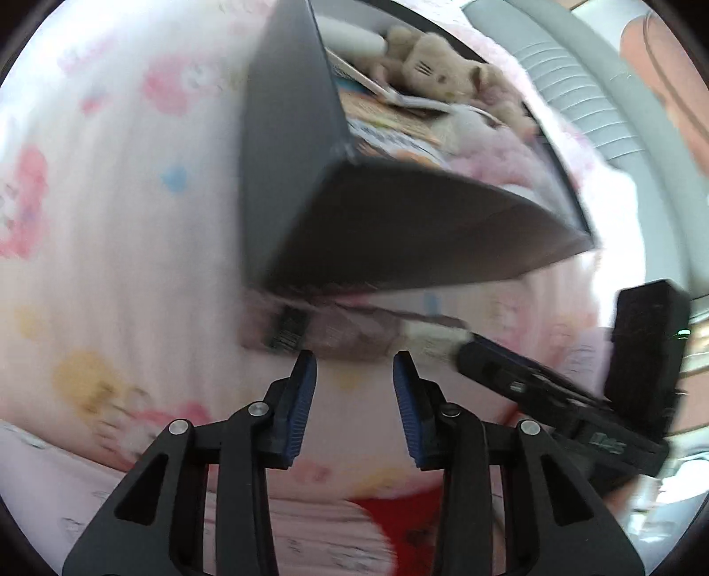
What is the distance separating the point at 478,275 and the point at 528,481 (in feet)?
0.550

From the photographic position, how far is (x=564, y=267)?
0.292 metres

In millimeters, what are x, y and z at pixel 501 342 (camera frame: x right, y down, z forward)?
(134, 47, 216)

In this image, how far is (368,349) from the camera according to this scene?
0.438 feet

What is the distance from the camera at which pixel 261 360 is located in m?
0.128

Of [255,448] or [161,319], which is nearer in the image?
[255,448]

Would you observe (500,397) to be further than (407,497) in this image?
Yes

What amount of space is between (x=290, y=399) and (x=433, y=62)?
0.223 m

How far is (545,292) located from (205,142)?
0.354 metres

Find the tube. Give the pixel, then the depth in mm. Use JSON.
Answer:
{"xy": [341, 335], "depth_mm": 131}

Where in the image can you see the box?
(390,239)

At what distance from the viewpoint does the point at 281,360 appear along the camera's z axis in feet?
0.439

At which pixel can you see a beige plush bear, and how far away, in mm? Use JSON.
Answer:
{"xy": [437, 67], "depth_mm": 143}

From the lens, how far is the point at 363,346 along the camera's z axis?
133 millimetres

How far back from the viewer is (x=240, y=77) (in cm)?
14.9

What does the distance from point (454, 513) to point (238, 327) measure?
0.119 m

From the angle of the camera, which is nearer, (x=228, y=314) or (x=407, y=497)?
(x=228, y=314)

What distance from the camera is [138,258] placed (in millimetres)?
101

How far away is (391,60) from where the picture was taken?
0.476 feet

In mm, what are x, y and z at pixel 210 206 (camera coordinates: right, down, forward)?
(-75, -44, 126)
